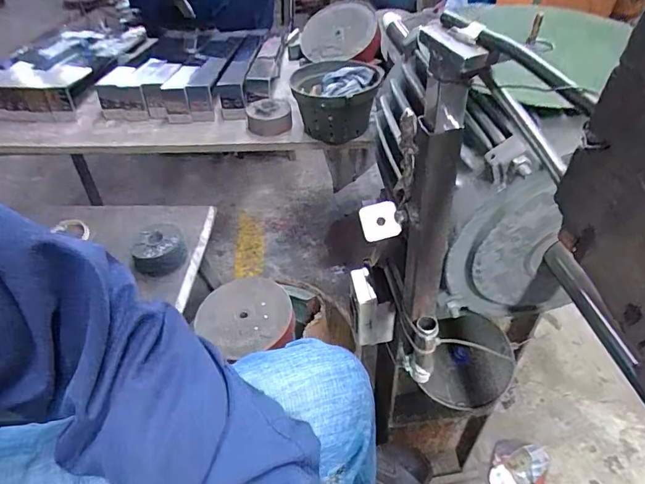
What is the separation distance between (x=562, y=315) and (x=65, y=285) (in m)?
1.350

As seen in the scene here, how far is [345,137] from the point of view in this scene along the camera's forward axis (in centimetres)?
86.5

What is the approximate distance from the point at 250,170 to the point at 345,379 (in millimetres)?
1772

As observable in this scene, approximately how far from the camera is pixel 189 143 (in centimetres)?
92.5

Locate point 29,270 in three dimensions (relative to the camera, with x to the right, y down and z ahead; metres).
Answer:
(-0.164, 0.016, 0.244)

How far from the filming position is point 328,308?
0.957 m

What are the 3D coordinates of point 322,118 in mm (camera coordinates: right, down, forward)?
(0, -243, 861)

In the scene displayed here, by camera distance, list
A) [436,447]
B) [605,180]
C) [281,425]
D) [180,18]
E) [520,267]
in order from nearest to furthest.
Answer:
[605,180] → [281,425] → [520,267] → [436,447] → [180,18]

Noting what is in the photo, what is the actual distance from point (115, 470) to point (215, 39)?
52.69 inches

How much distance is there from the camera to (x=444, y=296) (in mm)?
405

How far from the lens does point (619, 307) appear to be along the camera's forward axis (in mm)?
162

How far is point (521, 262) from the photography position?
36.6 centimetres

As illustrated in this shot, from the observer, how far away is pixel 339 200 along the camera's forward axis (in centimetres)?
170.4

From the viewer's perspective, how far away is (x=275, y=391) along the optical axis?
354 millimetres

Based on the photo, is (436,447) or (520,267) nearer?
(520,267)

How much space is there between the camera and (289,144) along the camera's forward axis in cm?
91.5

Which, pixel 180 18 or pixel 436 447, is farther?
pixel 180 18

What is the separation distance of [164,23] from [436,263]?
1922mm

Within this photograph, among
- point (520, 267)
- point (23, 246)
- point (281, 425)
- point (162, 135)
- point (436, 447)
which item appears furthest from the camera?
point (436, 447)

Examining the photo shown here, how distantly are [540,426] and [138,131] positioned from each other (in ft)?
3.955

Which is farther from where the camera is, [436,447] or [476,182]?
[436,447]

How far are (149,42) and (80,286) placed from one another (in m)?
1.405

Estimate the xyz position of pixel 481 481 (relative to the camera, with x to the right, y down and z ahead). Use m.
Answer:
(0.366, 0.552, 1.006)
